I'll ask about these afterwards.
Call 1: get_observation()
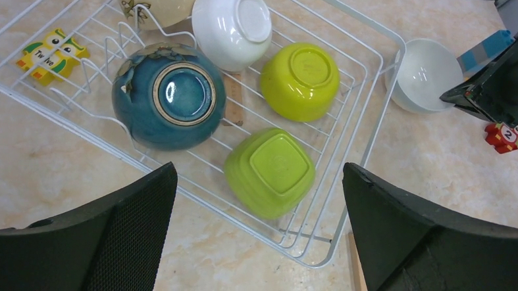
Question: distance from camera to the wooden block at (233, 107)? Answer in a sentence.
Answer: I'd estimate 390 mm.

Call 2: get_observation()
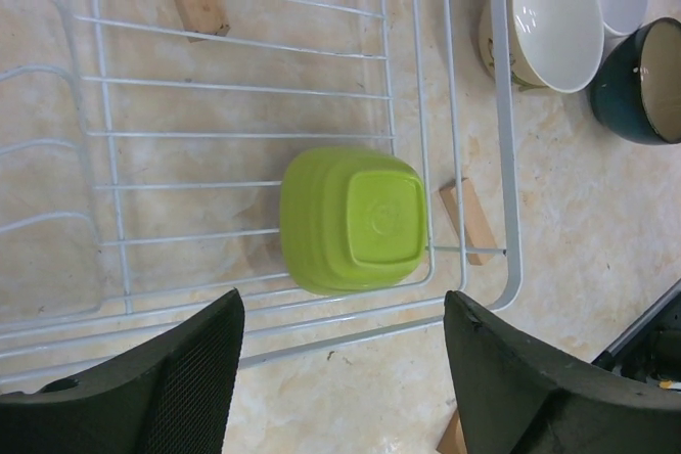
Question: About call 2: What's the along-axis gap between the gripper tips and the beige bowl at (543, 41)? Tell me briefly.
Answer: 339 mm.

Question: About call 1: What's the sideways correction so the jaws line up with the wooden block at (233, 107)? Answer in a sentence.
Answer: My estimate is 37 mm to the left.

